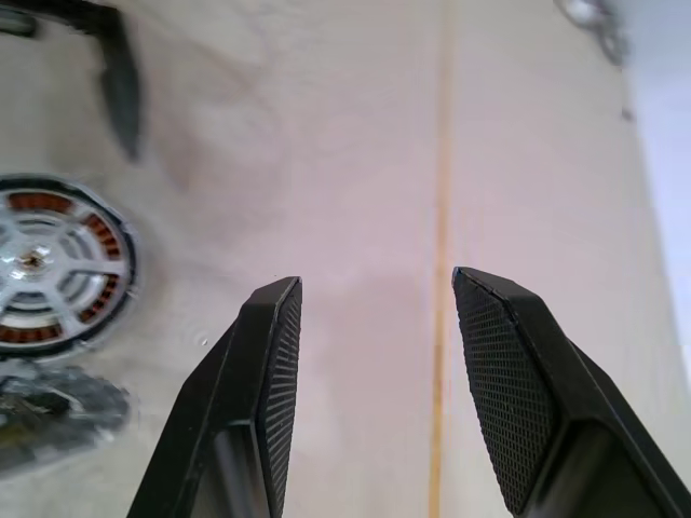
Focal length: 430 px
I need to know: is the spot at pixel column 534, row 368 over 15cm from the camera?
Nope
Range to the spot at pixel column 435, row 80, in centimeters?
44.1
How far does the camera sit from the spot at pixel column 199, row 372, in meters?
0.068
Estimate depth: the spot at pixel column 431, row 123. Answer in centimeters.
41.7
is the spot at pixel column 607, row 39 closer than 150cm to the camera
Yep
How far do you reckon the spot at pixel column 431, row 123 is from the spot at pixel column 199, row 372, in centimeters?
39.7
